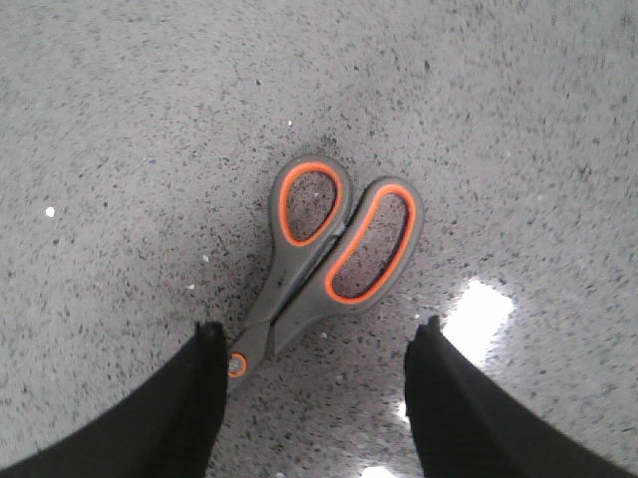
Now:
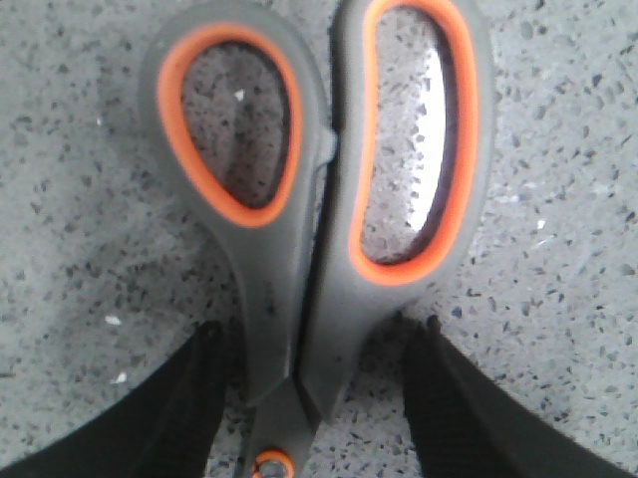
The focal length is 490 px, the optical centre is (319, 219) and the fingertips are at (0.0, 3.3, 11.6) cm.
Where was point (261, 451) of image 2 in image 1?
[235, 352]
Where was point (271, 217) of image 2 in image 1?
[302, 245]
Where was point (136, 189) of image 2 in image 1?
[251, 208]
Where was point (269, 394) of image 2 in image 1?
[256, 324]
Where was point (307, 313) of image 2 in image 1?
[294, 296]
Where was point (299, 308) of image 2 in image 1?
[292, 292]
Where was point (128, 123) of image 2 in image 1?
[265, 183]
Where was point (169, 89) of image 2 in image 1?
[291, 177]
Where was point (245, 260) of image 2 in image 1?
[281, 257]
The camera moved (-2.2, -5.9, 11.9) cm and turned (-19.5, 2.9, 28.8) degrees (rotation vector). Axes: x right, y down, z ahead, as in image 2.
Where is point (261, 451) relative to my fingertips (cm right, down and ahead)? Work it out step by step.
Same point in image 1: (235, 352)
Lens distortion: small
With the camera's turn undone = (235, 352) rotated by (19.5, -2.9, -28.8) degrees = (246, 218)
Shift in y = 218 - 451 = -233 px
Pixels from centre = 218 - 219 = -1 px
Depth = (focal length * move down - pixels from centre * move ahead) / shift = (490 * (-5.9) - (-1) * 11.9) / (-233) = (-2891 - (-11.9)) / (-233) = -2879.1 / (-233) = 12.4 cm
Right of the camera = (x - centre x) * depth / focal length = (261 - 319) * 12.4 / 490 = -1.5 cm
Down from the camera = (y - centre y) * depth / focal length = (451 - 219) * 12.4 / 490 = 5.9 cm
Offset = (right, down, depth) - fingertips = (-1.5, 5.9, 12.4) - (0.0, 3.3, 11.6) = (-1.5, 2.6, 0.8) cm
Between the fingers? no
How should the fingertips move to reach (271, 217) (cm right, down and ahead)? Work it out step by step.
Same point in image 1: (302, 245)
Lens distortion: small
With the camera's turn undone = (302, 245) rotated by (19.5, -2.9, -28.8) degrees = (250, 93)
Shift in y = 93 - 217 = -124 px
Pixels from centre = 93 - 219 = -126 px
Depth = (focal length * move down - pixels from centre * move ahead) / shift = (490 * (-5.9) - (-126) * 11.9) / (-124) = (-2891 - (-1499.4)) / (-124) = -1391.6 / (-124) = 11.2 cm
Right of the camera = (x - centre x) * depth / focal length = (271 - 319) * 11.2 / 490 = -1.1 cm
Down from the camera = (y - centre y) * depth / focal length = (217 - 219) * 11.2 / 490 = 0.0 cm
Offset = (right, down, depth) - fingertips = (-1.1, 0.0, 11.2) - (0.0, 3.3, 11.6) = (-1.1, -3.3, -0.4) cm
Between the fingers? no
